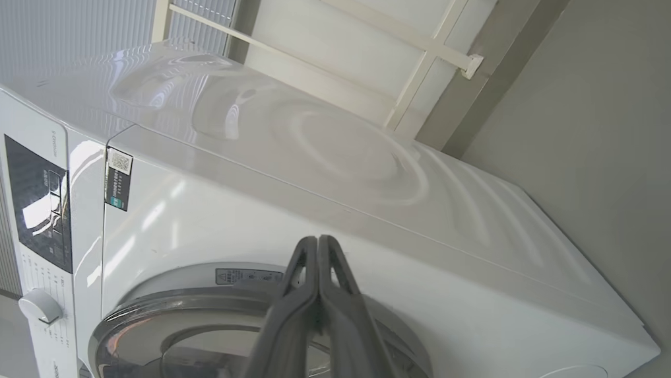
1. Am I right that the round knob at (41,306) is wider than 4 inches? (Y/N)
N
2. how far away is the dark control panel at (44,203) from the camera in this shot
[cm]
34.0
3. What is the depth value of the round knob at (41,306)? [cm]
42.3
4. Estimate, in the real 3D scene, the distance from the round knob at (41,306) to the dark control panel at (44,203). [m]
0.179
